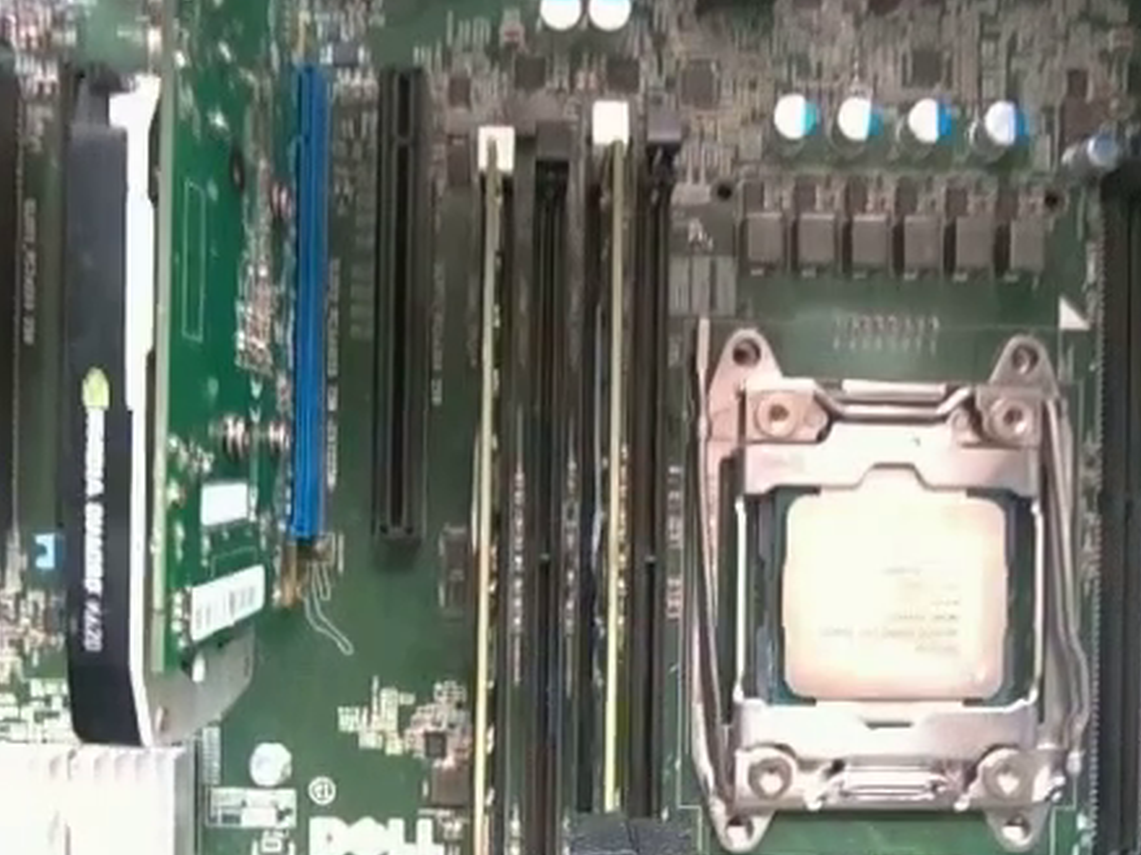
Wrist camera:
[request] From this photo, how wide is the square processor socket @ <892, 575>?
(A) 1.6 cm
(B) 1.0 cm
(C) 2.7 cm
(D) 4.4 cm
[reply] (D)
